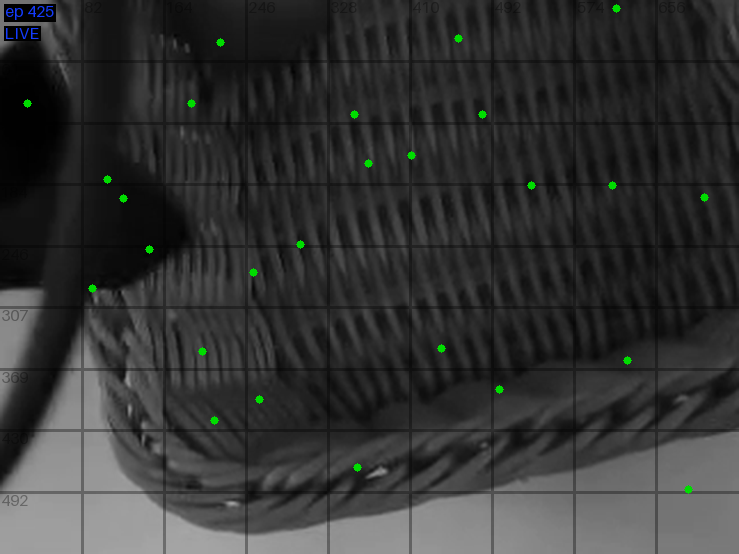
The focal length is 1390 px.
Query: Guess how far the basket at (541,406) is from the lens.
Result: 29.1 centimeters
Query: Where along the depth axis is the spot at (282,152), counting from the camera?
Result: 36.7 centimeters
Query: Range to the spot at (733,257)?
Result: 35.3 centimeters
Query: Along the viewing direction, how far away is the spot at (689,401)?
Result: 28.8 centimeters
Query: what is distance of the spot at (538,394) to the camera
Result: 30.6 centimeters
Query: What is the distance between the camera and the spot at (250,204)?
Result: 36.4 centimeters
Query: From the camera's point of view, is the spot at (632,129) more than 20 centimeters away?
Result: yes
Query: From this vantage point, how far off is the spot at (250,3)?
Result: 34.5 centimeters
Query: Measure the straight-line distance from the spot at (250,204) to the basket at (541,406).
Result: 10.9 centimeters
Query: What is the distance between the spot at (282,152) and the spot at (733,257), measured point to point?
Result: 11.9 centimeters
